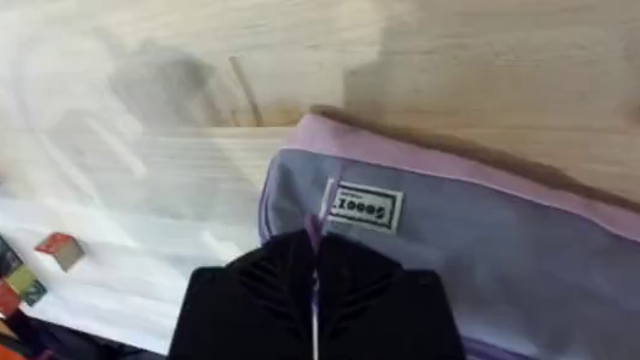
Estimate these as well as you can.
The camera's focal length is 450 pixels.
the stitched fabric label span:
1.6 inches
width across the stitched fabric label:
0.8 inches
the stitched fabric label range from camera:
8.8 inches
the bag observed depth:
7.5 inches
